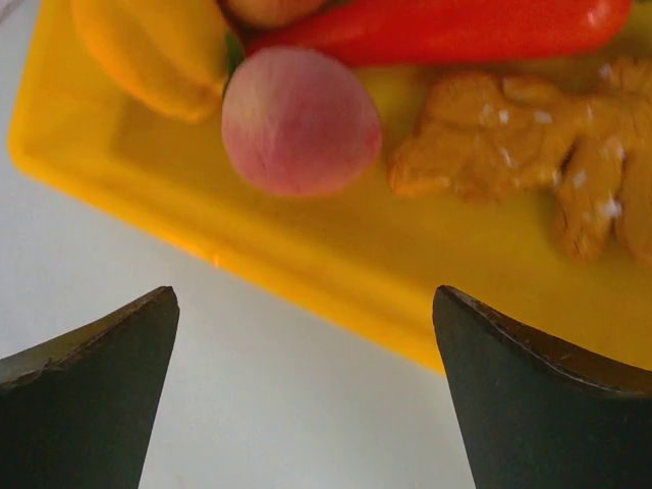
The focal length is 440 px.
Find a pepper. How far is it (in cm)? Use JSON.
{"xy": [370, 31], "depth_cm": 20.5}
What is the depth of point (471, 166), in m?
0.207
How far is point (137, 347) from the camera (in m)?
0.114
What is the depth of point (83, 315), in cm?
30.9
